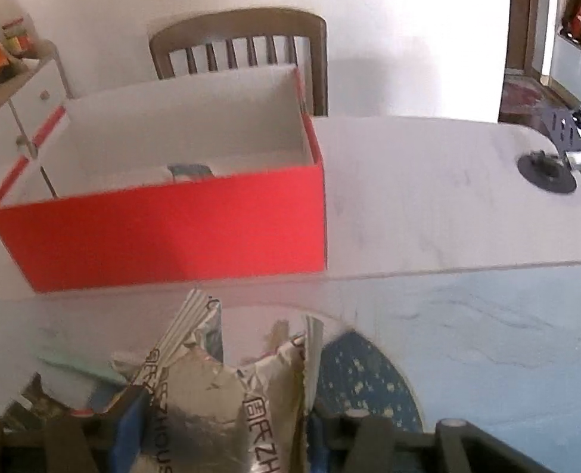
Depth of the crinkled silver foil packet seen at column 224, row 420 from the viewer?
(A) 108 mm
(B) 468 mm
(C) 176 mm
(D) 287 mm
A
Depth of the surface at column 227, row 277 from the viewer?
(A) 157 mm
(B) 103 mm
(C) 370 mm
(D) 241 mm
C
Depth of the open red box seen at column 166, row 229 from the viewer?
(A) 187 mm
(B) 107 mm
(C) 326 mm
C
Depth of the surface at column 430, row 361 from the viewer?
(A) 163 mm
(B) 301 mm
B
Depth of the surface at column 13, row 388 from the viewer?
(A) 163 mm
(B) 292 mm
B
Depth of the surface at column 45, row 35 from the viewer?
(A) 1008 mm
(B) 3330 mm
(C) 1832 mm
A
